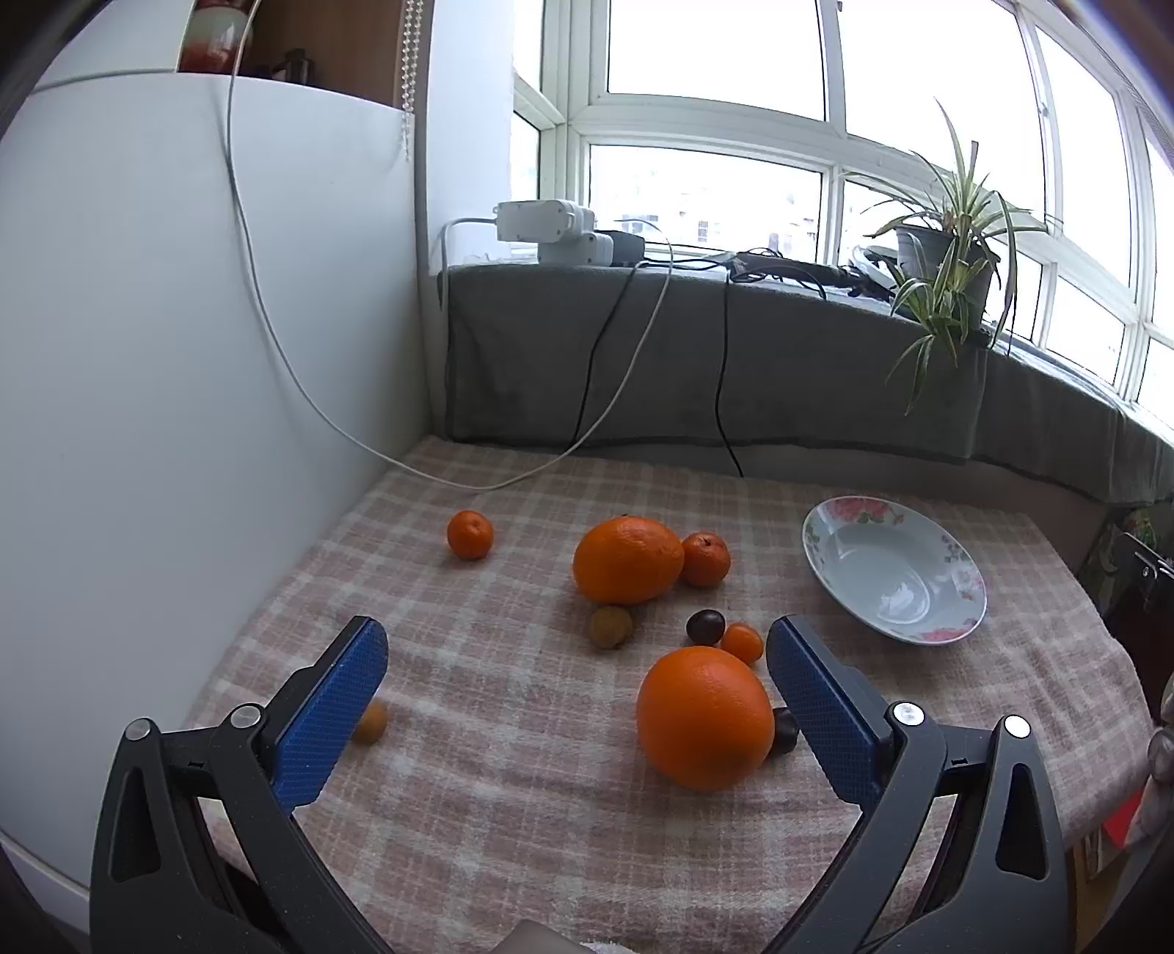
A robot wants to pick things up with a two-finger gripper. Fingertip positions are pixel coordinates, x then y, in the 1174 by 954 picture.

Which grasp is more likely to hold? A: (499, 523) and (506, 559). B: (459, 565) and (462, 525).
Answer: B

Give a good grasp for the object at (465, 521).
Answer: [[440, 531], [513, 536]]

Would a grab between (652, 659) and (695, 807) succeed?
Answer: Yes

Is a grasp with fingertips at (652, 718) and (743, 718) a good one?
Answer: No

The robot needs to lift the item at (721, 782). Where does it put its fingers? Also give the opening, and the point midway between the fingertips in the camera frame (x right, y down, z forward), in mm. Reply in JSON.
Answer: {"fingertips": [[619, 691], [784, 755]], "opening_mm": 90, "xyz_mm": [59, 115, 192]}

